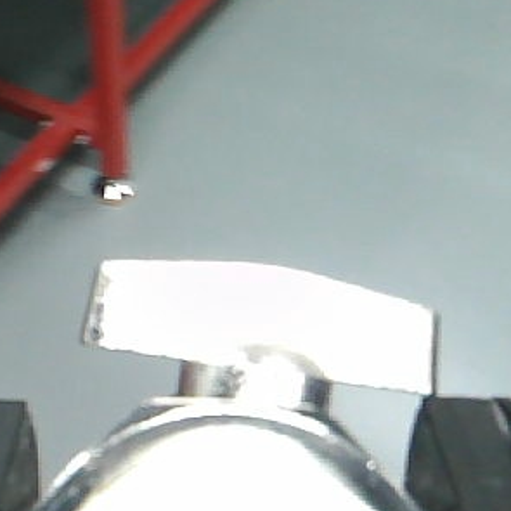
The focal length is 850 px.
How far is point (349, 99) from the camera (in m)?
1.780
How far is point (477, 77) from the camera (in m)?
1.856
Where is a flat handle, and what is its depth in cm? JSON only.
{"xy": [267, 324], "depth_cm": 20.8}
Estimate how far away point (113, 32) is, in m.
1.268
